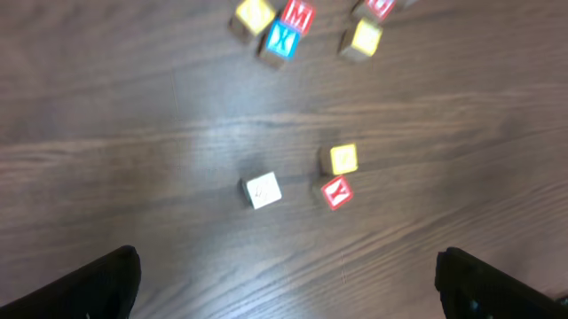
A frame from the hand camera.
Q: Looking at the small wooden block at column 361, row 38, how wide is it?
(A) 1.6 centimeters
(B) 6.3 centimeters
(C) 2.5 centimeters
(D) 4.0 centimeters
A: D
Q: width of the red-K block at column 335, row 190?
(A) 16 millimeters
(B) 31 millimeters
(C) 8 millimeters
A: B
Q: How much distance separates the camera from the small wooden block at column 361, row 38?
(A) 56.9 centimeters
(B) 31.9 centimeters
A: B
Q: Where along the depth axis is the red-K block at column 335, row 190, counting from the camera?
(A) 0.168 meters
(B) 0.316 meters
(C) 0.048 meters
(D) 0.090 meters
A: B
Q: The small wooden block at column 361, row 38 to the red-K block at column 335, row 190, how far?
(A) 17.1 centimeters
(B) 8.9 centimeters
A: A
